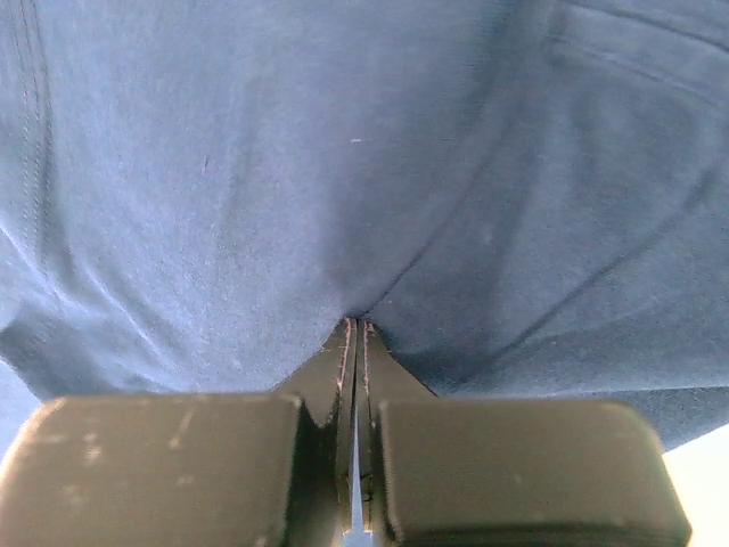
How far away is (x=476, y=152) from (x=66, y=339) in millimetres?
179

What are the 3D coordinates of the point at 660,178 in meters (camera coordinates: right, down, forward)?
(0.071, -0.023, 0.106)

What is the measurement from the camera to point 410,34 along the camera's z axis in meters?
0.106

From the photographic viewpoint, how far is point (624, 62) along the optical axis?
0.329 ft

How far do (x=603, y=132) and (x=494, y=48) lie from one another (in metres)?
0.033

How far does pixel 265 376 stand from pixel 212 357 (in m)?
0.021

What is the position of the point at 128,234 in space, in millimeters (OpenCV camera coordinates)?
(-82, -13, 153)

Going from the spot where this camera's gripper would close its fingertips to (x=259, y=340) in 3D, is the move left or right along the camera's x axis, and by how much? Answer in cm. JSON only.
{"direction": "left", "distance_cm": 3.4}

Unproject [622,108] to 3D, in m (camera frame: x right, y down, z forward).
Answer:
(0.060, -0.039, 0.104)

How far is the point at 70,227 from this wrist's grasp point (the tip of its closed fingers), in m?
0.110

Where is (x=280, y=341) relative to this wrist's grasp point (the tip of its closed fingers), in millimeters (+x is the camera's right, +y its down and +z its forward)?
(-26, 5, 0)

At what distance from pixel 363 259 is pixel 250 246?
0.037 m

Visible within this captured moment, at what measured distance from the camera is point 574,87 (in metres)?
0.105

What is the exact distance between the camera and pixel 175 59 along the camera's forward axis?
4.94 inches

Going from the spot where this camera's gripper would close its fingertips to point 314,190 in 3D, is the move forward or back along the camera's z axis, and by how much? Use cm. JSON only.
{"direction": "back", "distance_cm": 2.2}

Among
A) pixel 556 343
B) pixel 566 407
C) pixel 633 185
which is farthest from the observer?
pixel 556 343

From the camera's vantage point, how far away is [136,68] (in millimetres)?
130

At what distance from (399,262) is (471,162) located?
1.37 inches

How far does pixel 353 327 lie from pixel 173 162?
0.248ft

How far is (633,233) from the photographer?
11.3 cm

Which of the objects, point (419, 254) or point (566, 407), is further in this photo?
point (419, 254)

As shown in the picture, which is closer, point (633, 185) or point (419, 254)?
point (633, 185)

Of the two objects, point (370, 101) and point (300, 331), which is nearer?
point (370, 101)

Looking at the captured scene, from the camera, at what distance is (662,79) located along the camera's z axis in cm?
9.9

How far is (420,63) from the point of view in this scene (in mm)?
108

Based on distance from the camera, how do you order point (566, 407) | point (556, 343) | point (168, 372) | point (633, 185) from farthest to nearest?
point (168, 372) > point (556, 343) > point (633, 185) > point (566, 407)

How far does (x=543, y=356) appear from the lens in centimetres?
13.1
